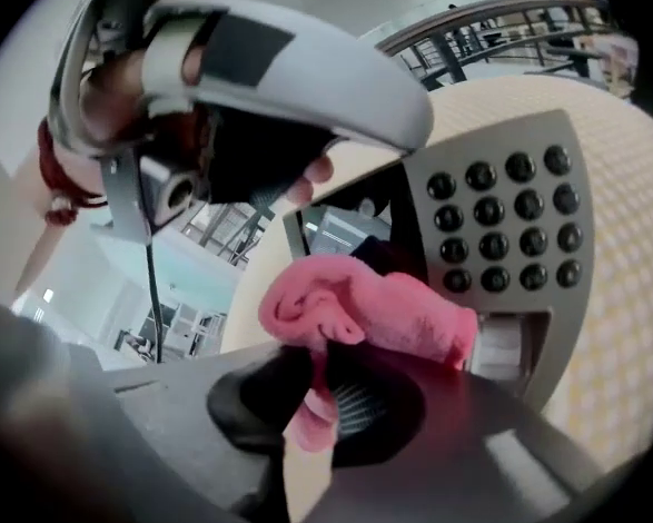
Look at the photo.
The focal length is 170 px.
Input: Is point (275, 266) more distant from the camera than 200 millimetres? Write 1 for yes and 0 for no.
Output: 1
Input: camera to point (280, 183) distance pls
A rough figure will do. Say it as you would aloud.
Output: Ninety millimetres
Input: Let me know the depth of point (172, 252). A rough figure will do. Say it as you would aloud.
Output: One thousand two hundred fourteen millimetres
